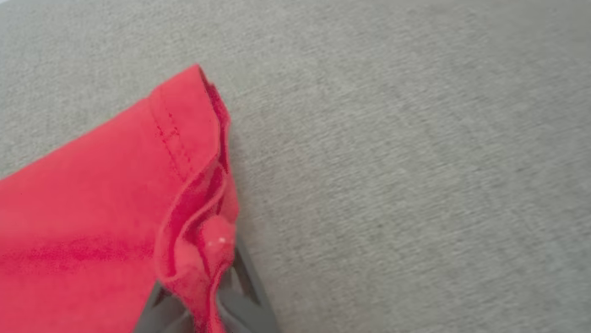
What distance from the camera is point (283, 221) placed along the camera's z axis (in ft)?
0.445

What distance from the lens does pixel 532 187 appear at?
13.6 centimetres

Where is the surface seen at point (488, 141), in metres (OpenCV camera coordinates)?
(0.061, -0.007, 0.148)

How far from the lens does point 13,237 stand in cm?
13.0

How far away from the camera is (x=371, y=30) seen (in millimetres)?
195

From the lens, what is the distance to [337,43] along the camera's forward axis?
191mm

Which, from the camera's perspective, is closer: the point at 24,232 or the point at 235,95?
the point at 24,232

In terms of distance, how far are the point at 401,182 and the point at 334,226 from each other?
0.026 metres

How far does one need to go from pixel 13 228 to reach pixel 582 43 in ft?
0.710

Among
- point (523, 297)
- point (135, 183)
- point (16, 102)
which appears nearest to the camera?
point (523, 297)

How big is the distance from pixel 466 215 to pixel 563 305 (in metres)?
0.033

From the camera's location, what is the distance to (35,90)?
0.200 meters

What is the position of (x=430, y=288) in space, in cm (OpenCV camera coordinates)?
(3.7, 3.4, 11.8)

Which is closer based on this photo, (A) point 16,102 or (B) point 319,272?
(B) point 319,272

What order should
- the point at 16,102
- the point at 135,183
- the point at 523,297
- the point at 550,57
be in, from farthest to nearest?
the point at 16,102
the point at 550,57
the point at 135,183
the point at 523,297

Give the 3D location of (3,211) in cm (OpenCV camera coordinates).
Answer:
(-11.0, 1.6, 14.1)

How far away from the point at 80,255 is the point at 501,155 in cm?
14.0

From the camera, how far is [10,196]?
147 mm

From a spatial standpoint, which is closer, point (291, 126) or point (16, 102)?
point (291, 126)

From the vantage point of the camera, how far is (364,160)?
0.485 feet

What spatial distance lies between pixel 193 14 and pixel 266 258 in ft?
0.495

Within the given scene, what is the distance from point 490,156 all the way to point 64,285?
143mm

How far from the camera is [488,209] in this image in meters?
0.132
